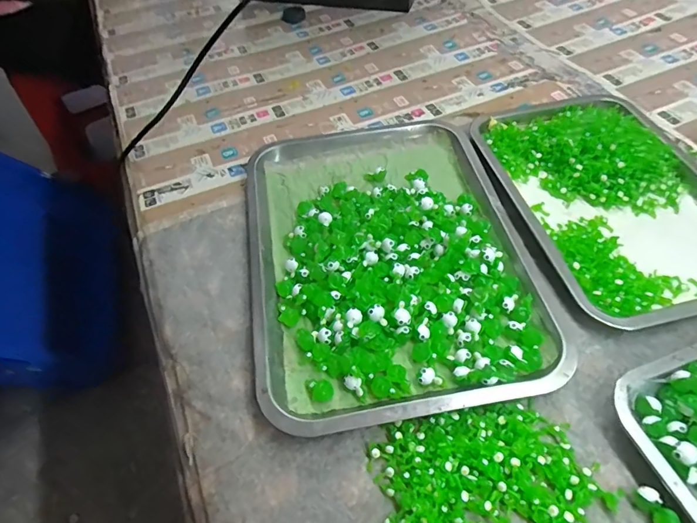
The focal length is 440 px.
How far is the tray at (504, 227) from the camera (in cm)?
44.6
